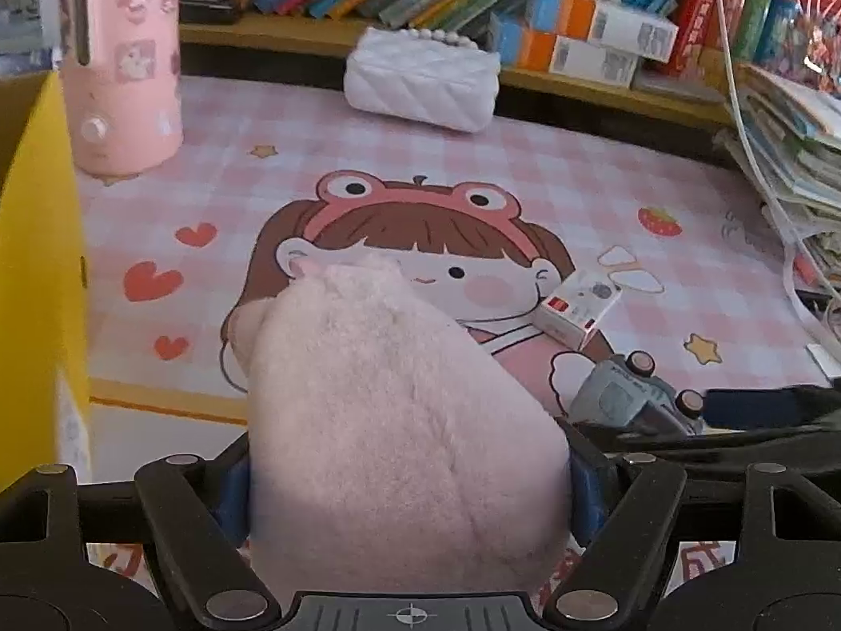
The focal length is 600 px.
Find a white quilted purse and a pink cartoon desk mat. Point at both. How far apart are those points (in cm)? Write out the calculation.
White quilted purse: pixel (420, 87), depth ≈ 44.9 cm
Pink cartoon desk mat: pixel (492, 167), depth ≈ 45.1 cm
Difference across the image ≈ 8.4 cm
Depth difference = 45.1 − 44.9 = 0.2 cm
Straight-line distance = √(difference across the image² + depth difference²) = √(8.4² + 0.2²) = 8.4 cm
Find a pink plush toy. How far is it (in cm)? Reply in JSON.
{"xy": [388, 423], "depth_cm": 11.2}
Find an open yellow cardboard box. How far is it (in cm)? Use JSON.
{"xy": [13, 311], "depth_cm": 14.2}
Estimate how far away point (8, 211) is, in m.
0.149
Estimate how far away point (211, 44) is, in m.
0.528
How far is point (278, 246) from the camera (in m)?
0.337
